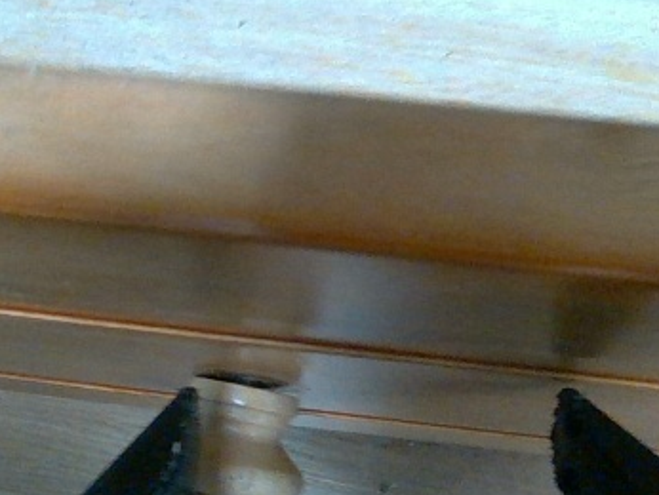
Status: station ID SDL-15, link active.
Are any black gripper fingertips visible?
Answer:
Yes, black gripper fingertips are visible at the lower left and lower right.
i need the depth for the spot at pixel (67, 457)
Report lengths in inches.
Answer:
17.3 inches.
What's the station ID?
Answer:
The station ID is SDL-15.
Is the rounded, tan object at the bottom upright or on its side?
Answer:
Upright
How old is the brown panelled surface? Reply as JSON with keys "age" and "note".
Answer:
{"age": null, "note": "The photo can't show how old it is."}
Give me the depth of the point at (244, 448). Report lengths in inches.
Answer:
3.7 inches.
